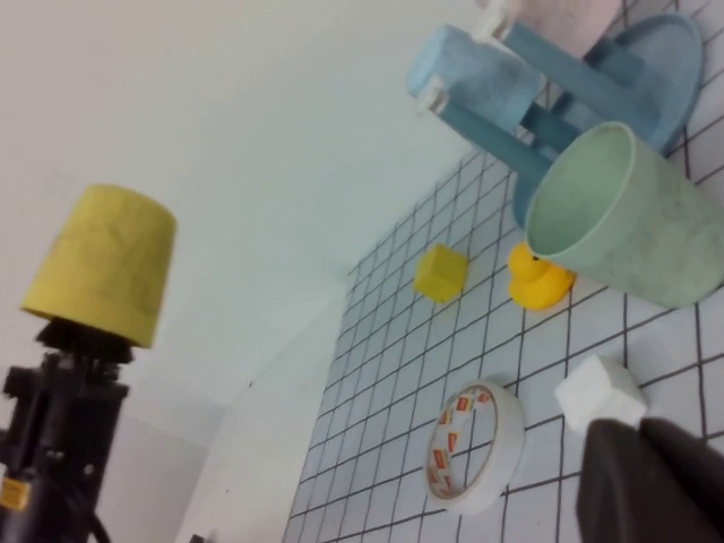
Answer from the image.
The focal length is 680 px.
### Could you estimate how far the point at column 161, row 434 is from the camera? Report lengths in cm.
The image puts the point at column 161, row 434 at a depth of 142.6 cm.

### I'd like the distance from the camera to the point at column 60, row 470. Report lengths in cm.
The range from the camera to the point at column 60, row 470 is 40.5 cm.

### Which is closest to the camera between the point at column 241, row 292 and the point at column 692, row 109?
Between the point at column 241, row 292 and the point at column 692, row 109, the one that comes first in depth is the point at column 692, row 109.

### Need depth of the point at column 591, row 88 from the camera. Report lengths in cm.
The depth of the point at column 591, row 88 is 41.6 cm.

### From where this photo was taken, how far away is the point at column 721, row 447? Report lengths in cm.
The z-distance from the camera to the point at column 721, row 447 is 29.1 cm.

### Estimate depth: the point at column 646, row 162. Report lengths in cm.
The point at column 646, row 162 appears at a camera distance of 30.1 cm.

### If I drew a straight line from the point at column 721, row 447 to the point at column 646, row 162, how long would it be? Report lengths in cm.
Measured in 3D, the distance from the point at column 721, row 447 to the point at column 646, row 162 is 12.6 cm.

### how far is it the point at column 60, row 470 to the point at column 591, row 88
Report lengths in cm.
A string stretched from the point at column 60, row 470 to the point at column 591, row 88 would measure 38.9 cm.

